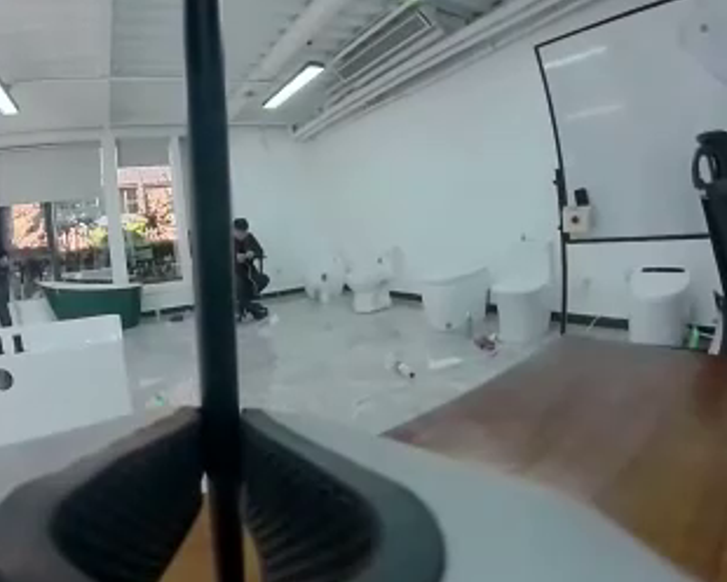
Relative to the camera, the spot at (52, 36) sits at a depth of 160.1 cm.
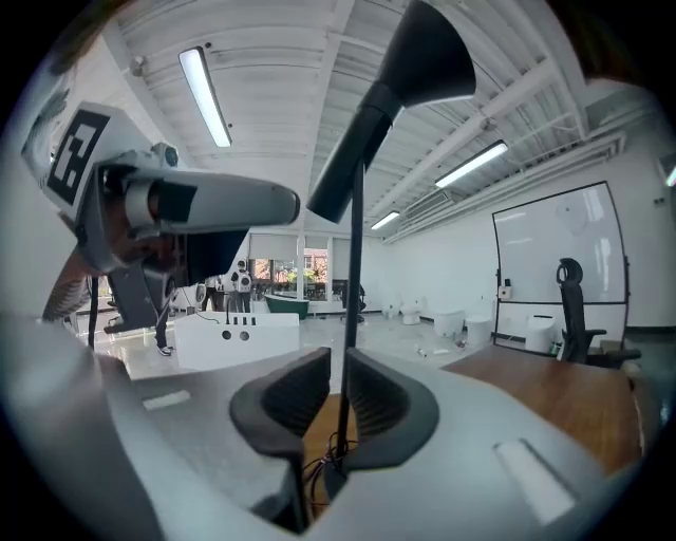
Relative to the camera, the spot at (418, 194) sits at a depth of 304.6 cm.
